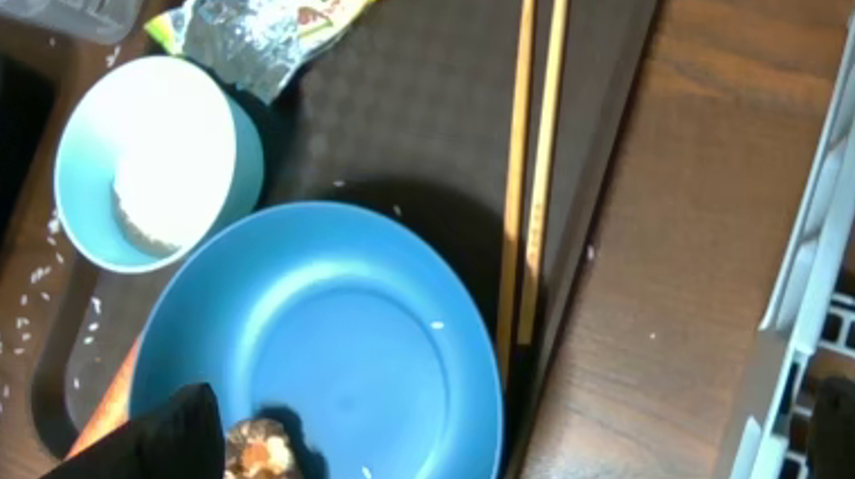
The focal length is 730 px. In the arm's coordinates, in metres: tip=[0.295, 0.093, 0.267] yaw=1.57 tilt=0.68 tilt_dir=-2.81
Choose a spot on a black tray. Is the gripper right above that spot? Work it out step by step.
Black tray: at (385, 124)
Where the gripper would land: (669, 359)
Gap right in the picture ~ -0.152 m
Gap up in the picture ~ 0.126 m
Picture right, in the arm's axes = (cos(yaw), sin(yaw)) = (cos(1.57), sin(1.57)) = (0.001, 1.000)
Picture up, in the arm's axes = (-sin(yaw), cos(yaw)) = (-1.000, 0.001)
Move = gap right * picture right + gap up * picture up = -0.152 * (0.001, 1.000) + 0.126 * (-1.000, 0.001) = (-0.126, -0.152) m
Goal = tip + move = (0.295, 0.093) + (-0.126, -0.152) = (0.169, -0.059) m
Distance to move = sqrt((-0.126)**2 + (-0.152)**2) = 0.197 m
Lined up (within 0.02 m)? 0.197 >= 0.02, so no
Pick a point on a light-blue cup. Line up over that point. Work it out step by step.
Light-blue cup: at (156, 106)
Where the gripper would land: (669, 359)
Gap right in the picture ~ -0.292 m
Gap up in the picture ~ 0.141 m
Picture right, in the arm's axes = (cos(yaw), sin(yaw)) = (cos(1.57), sin(1.57)) = (0.001, 1.000)
Picture up, in the arm's axes = (-sin(yaw), cos(yaw)) = (-1.000, 0.001)
Move = gap right * picture right + gap up * picture up = -0.292 * (0.001, 1.000) + 0.141 * (-1.000, 0.001) = (-0.141, -0.292) m
Goal = tip + move = (0.295, 0.093) + (-0.141, -0.292) = (0.154, -0.199) m
Distance to move = sqrt((-0.141)**2 + (-0.292)**2) = 0.324 m
Lined up before moving (within 0.02 m)? 0.324 >= 0.02, so no
